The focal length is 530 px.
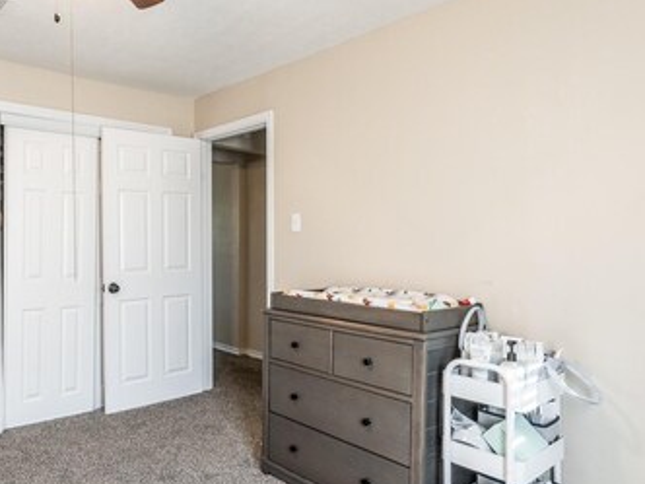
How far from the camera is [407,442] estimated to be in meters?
2.19

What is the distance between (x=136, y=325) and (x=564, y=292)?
8.99 feet

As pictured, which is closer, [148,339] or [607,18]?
[607,18]

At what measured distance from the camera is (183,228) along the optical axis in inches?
159

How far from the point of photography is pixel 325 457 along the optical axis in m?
2.49

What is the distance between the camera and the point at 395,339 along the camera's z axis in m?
2.25

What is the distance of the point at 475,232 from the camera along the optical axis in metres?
2.60

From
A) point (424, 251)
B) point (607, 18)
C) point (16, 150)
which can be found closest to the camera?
point (607, 18)

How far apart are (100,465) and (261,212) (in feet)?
11.0

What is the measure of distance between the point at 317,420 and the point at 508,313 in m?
0.99

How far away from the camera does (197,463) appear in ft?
9.21

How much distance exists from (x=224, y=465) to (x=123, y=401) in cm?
120

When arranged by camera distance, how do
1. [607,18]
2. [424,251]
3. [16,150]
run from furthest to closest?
1. [16,150]
2. [424,251]
3. [607,18]

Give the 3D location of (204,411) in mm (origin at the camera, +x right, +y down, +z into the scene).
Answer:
(-862, 1222, 3698)

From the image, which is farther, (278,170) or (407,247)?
(278,170)

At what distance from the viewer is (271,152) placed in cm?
360

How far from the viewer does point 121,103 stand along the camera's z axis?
151 inches

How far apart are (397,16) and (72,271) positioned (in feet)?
8.59

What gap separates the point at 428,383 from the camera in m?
2.18

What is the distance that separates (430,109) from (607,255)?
105 centimetres

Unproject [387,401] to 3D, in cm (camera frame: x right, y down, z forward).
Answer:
(26, 67, 226)

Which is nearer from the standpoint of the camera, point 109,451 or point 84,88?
point 109,451

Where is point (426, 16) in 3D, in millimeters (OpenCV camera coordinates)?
(482, -1104, 2819)
